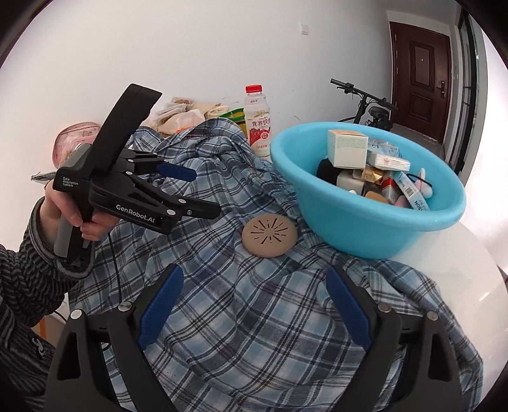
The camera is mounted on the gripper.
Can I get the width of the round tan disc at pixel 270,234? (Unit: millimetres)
81 millimetres
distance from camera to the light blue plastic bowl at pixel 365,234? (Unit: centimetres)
18.2 centimetres
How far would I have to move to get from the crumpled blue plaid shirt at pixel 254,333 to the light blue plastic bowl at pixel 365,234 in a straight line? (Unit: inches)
6.4 inches
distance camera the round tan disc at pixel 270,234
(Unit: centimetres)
28.0 centimetres
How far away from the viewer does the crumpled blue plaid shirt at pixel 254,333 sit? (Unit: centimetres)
19.0 centimetres
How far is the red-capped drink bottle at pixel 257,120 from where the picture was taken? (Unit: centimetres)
43.6 centimetres
